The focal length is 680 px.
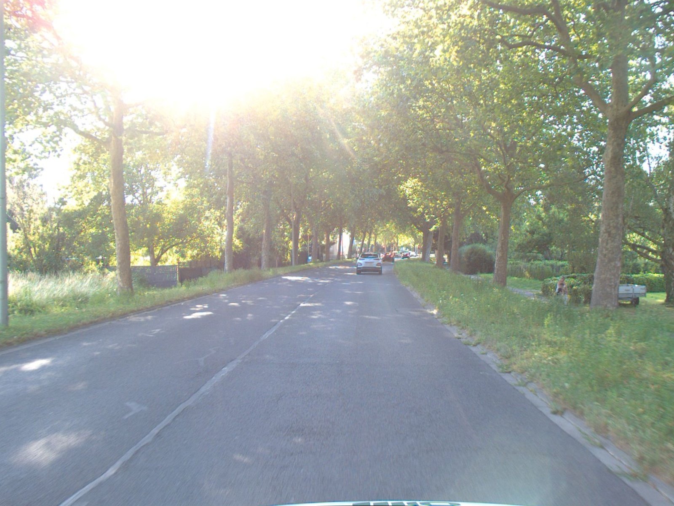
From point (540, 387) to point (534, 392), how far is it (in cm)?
20

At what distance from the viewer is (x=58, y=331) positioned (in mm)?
12841

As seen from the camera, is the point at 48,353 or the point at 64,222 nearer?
the point at 48,353

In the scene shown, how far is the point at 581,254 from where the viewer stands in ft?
110

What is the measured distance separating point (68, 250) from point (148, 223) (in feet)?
20.4

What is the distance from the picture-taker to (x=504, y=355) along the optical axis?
987cm

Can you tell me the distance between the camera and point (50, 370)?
9263mm

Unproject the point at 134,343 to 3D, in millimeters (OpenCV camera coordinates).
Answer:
(-3439, 1468, 11759)

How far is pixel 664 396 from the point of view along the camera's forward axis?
5.84 m

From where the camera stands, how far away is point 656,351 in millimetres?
8222

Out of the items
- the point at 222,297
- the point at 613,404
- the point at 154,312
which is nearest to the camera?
the point at 613,404

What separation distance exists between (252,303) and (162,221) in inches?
1292

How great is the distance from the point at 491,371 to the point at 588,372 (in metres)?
1.94

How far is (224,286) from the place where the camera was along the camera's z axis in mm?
28816

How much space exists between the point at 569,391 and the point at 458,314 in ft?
25.2

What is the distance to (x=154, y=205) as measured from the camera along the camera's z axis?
59782 millimetres

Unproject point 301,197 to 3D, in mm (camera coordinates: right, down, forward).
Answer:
(-3484, -5220, 67894)

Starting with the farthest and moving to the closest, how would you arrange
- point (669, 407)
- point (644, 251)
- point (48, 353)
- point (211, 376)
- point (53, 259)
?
point (53, 259), point (644, 251), point (48, 353), point (211, 376), point (669, 407)

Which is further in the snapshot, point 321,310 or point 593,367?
point 321,310

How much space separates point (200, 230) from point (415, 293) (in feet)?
97.0

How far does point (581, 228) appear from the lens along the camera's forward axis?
38514 mm

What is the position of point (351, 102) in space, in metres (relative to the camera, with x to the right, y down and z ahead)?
(0.69, -6.87, 32.57)

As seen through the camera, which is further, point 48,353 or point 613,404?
point 48,353
